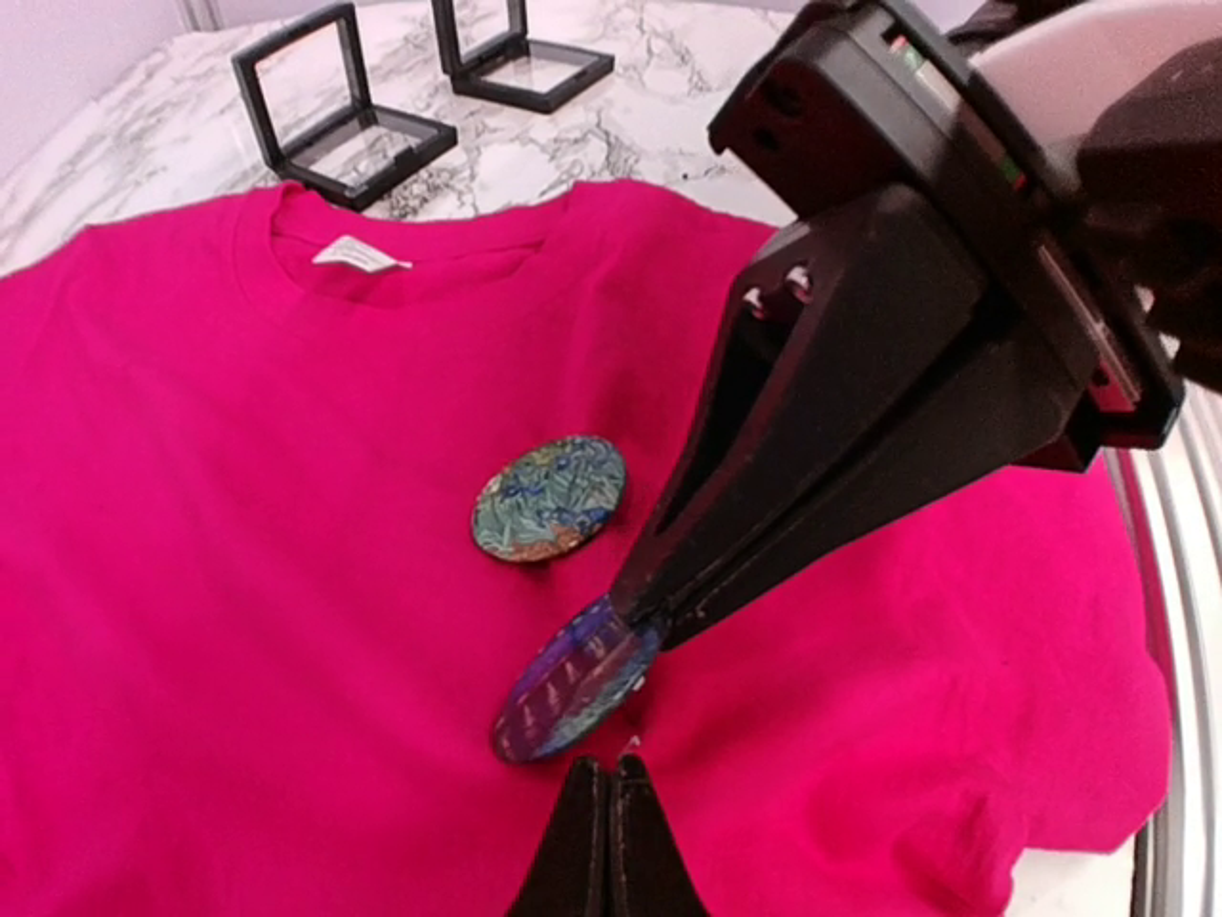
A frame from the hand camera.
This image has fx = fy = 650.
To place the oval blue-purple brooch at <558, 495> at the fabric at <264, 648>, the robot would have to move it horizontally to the left in the image.
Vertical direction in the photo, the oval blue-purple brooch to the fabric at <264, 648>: down.
